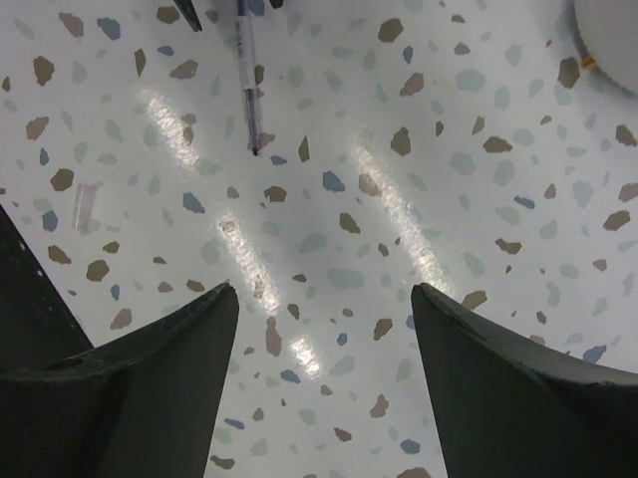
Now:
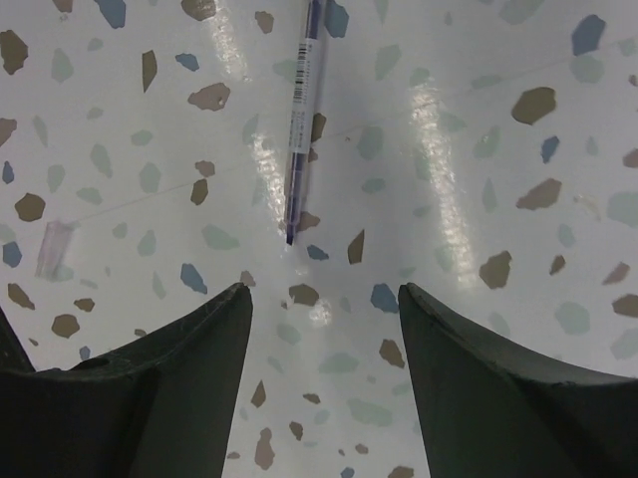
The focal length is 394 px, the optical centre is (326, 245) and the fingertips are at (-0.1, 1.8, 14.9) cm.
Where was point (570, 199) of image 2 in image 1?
[431, 82]
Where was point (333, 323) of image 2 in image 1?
[301, 210]
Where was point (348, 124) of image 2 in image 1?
[279, 67]
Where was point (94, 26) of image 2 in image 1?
[99, 41]
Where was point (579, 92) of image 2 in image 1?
[412, 16]
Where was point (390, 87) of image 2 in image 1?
[299, 38]
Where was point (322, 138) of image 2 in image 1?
[264, 80]
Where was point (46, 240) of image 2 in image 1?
[77, 200]
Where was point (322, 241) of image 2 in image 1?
[279, 151]
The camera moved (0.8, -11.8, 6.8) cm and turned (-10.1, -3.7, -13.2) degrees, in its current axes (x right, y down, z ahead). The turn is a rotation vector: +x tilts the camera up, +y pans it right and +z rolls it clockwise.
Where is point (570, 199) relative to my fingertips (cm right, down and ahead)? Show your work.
In image 1: (431, 82)
Lens distortion: small
With the camera's turn undone = (431, 82) rotated by (10.1, 3.7, 13.2) degrees = (517, 25)
Disparity in y = 25 − 199 = -174 px
Pixels from centre = 25 − 245 = -220 px
Depth = (focal length × move down − pixels from centre × move ahead) ÷ disparity = (394 × (-11.8) − (-220) × 6.8) ÷ (-174) = (-4649.2 − (-1496)) ÷ (-174) = -3153.2 ÷ (-174) = 18.1 cm
Right of the camera ≈ 11.4 cm
Down from the camera ≈ -2.1 cm
From the fingertips = (right, down, depth) − fingertips = (11.4, -2.1, 18.1) − (-0.1, 1.8, 14.9) = (11.5, -3.9, 3.2) cm
Between the fingers? no
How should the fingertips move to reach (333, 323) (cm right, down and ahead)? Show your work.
In image 1: (301, 210)
Lens distortion: small
With the camera's turn undone = (301, 210) rotated by (10.1, 3.7, 13.2) degrees = (343, 137)
Disparity in y = 137 − 323 = -186 px
Pixels from centre = 137 − 245 = -108 px
Depth = (focal length × move down − pixels from centre × move ahead) ÷ disparity = (394 × (-11.8) − (-108) × 6.8) ÷ (-186) = (-4649.2 − (-734.4)) ÷ (-186) = -3914.8 ÷ (-186) = 21.0 cm
Right of the camera = (x − centre x) × depth ÷ focal length = (333 − 326) × 21.0 ÷ 394 = 0.4 cm
Down from the camera = (y − centre y) × depth ÷ focal length = (323 − 245) × 21.0 ÷ 394 = 4.2 cm
From the fingertips = (right, down, depth) − fingertips = (0.4, 4.2, 21.0) − (-0.1, 1.8, 14.9) = (0.5, 2.4, 6.1) cm
Between the fingers? no
